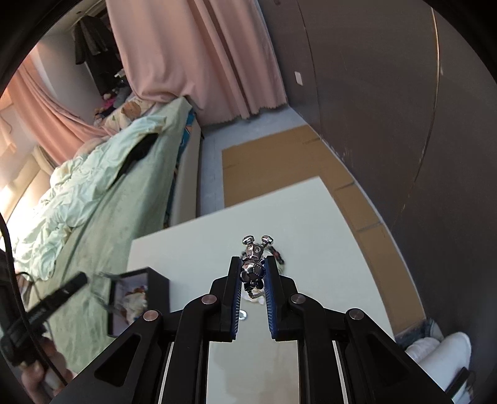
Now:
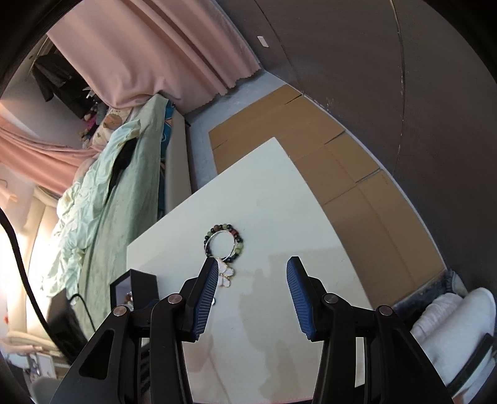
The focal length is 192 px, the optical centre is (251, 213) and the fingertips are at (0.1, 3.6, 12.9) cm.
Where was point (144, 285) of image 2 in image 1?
[157, 286]
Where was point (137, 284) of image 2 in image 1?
[152, 285]
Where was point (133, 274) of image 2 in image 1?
[149, 272]
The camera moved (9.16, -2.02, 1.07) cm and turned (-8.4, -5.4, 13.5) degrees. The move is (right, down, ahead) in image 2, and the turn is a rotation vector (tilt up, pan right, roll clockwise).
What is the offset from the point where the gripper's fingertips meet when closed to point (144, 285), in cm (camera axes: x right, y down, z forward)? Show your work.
Match in image 1: (157, 286)
Lens distortion: too large to triangulate
Depth by eye ≈ 28.1 cm
Right of the camera ≈ -18.8 cm
Down from the camera ≈ 12.5 cm
From the fingertips = (right, down, depth) - fingertips = (-18.8, 12.5, 28.1) - (0.1, 3.6, 12.9) = (-18.9, 8.9, 15.2) cm
If I closed now, would that point be between the fingertips? no
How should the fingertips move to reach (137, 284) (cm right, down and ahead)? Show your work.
Match in image 1: (152, 285)
Lens distortion: too large to triangulate
Depth by eye ≈ 26.8 cm
Right of the camera ≈ -19.3 cm
Down from the camera ≈ 12.0 cm
From the fingertips = (right, down, depth) - fingertips = (-19.3, 12.0, 26.8) - (0.1, 3.6, 12.9) = (-19.4, 8.4, 13.9) cm
If I closed now, would that point be between the fingertips? no
